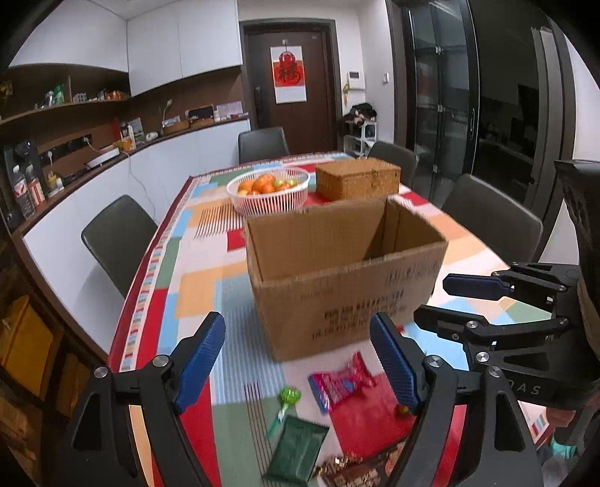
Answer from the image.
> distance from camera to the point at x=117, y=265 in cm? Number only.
63.4
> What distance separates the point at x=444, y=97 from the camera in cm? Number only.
111.5
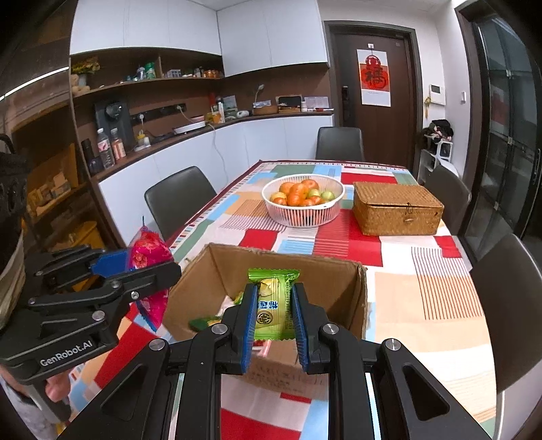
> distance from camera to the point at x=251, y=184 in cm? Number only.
90.9
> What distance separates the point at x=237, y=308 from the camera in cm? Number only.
9.4
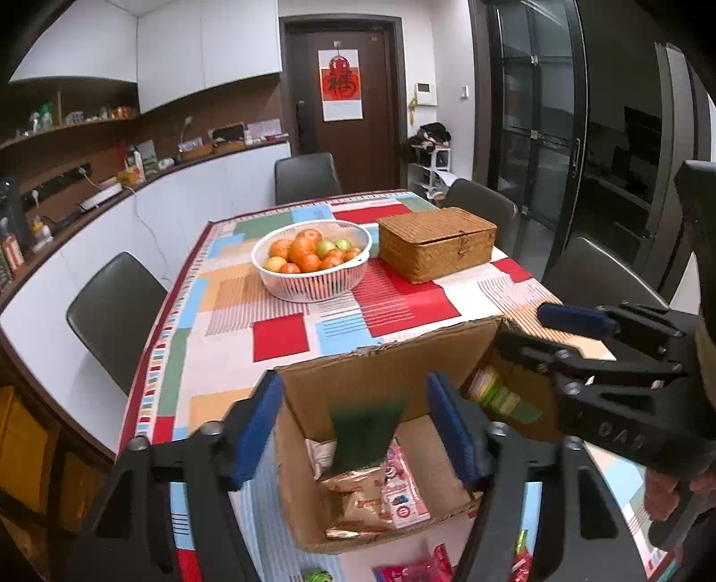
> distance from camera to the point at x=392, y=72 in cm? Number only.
166.7
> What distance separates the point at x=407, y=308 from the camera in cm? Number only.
49.1
